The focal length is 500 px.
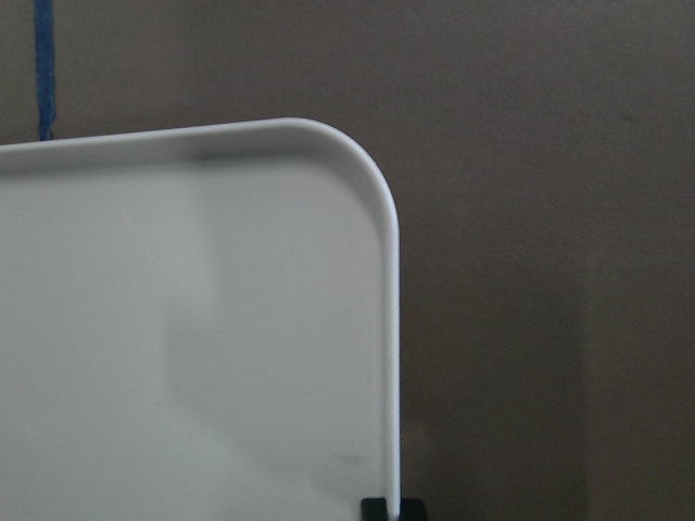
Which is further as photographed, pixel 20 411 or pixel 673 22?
pixel 20 411

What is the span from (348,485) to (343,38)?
0.168 m

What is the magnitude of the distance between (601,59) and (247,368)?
0.168 meters

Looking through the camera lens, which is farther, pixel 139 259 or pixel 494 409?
pixel 139 259

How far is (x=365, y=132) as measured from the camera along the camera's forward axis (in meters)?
0.189

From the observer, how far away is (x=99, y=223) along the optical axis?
8.26 inches

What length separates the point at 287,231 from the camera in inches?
7.59

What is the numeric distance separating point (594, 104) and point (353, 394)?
13.2 cm

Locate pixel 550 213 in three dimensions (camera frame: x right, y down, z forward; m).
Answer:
(0.070, -0.016, 0.176)

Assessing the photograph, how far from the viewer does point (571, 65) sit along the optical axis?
6.73 inches

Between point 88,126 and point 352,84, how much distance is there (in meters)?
0.119

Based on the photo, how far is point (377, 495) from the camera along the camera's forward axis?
18.5cm

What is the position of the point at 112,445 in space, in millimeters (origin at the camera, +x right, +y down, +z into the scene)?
(-97, 77, 206)

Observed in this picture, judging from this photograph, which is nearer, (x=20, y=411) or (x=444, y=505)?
(x=444, y=505)

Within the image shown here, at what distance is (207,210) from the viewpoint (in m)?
0.200

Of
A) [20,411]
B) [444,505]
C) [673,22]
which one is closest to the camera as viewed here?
[673,22]

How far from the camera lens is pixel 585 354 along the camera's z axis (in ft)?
0.577

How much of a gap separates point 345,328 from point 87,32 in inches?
6.68

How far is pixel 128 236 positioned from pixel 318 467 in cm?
12.0

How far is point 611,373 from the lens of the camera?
174 millimetres

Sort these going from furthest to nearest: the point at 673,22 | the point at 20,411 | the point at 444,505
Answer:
the point at 20,411, the point at 444,505, the point at 673,22

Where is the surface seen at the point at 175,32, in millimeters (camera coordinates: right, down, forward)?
(-71, -93, 206)

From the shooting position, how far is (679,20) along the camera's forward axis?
0.162 meters
